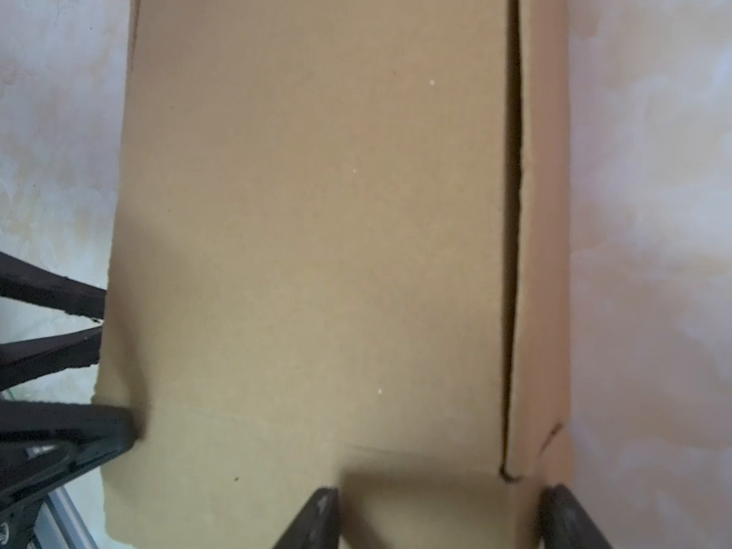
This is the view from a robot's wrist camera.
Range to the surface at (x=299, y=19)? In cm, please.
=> 11.8
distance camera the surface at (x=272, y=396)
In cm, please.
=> 11.3
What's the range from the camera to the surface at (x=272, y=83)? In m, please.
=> 0.121
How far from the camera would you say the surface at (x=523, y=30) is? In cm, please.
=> 8.1
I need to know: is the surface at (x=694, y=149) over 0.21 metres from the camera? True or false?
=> False
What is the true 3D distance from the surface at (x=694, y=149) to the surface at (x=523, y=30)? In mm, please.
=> 63
